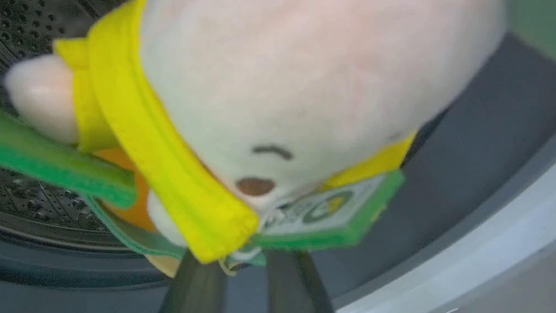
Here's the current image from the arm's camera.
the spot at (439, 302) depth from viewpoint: 0.24m
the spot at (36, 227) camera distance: 0.17m
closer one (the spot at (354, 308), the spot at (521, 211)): The spot at (521, 211)
